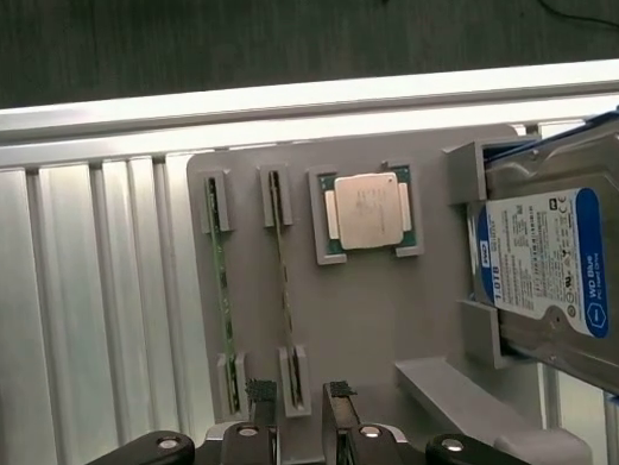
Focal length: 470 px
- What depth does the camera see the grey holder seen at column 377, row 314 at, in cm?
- Roughly 29.3 cm.
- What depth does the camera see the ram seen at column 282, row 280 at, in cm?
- Roughly 28.3 cm.
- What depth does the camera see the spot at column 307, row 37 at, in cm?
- Roughly 115.6 cm.
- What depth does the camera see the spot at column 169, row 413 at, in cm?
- Roughly 28.8 cm.
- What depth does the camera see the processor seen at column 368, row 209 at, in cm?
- Roughly 27.9 cm.
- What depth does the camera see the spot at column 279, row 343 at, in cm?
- Roughly 28.6 cm.
